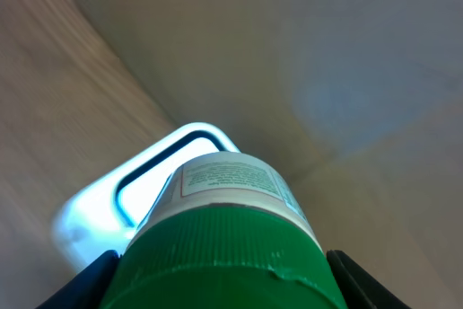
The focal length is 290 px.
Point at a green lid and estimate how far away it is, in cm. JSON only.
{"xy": [222, 265], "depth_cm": 6.1}
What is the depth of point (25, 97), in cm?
25.0
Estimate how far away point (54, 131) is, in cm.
24.9
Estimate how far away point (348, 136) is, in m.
0.211
